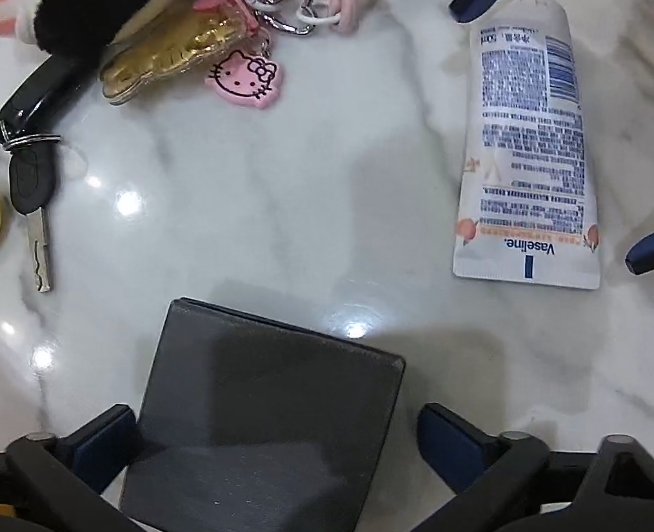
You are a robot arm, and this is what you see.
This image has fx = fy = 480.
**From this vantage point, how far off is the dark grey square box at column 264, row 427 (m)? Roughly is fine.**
0.13 m

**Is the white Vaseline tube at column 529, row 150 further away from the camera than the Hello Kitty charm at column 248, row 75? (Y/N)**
N

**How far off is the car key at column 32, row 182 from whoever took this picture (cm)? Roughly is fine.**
18 cm

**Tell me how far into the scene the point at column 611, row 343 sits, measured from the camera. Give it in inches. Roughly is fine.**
6 in

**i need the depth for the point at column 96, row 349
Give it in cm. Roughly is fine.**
17 cm

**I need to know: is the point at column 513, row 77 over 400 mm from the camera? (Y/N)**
N

